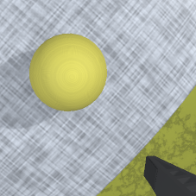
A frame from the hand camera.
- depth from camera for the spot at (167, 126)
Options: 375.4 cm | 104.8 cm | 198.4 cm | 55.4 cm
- 104.8 cm
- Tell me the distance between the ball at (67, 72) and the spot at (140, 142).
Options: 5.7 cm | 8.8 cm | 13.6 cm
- 13.6 cm
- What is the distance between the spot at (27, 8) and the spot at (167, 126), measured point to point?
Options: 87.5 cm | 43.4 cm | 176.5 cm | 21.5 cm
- 87.5 cm
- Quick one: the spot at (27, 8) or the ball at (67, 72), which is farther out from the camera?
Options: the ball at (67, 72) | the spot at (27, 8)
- the spot at (27, 8)
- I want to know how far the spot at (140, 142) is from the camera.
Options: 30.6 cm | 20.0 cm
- 30.6 cm
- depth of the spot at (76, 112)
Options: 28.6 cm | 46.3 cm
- 28.6 cm
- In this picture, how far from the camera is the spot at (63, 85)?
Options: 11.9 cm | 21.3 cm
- 21.3 cm
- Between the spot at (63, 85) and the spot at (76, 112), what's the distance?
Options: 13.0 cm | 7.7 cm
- 7.7 cm
